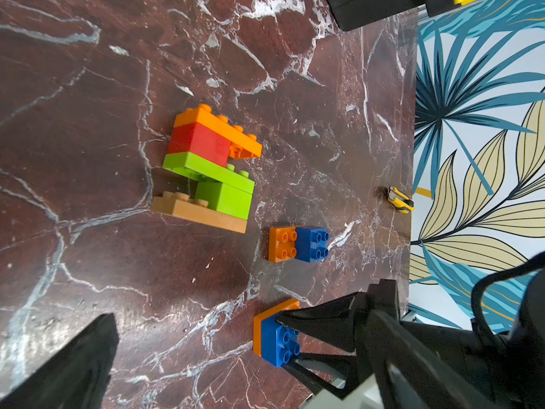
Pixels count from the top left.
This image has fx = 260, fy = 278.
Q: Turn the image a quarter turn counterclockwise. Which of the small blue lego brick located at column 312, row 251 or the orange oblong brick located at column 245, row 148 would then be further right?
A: the small blue lego brick
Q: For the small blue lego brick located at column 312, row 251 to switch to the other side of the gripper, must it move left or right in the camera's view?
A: left
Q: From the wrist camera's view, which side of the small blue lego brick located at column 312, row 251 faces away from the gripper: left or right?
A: right
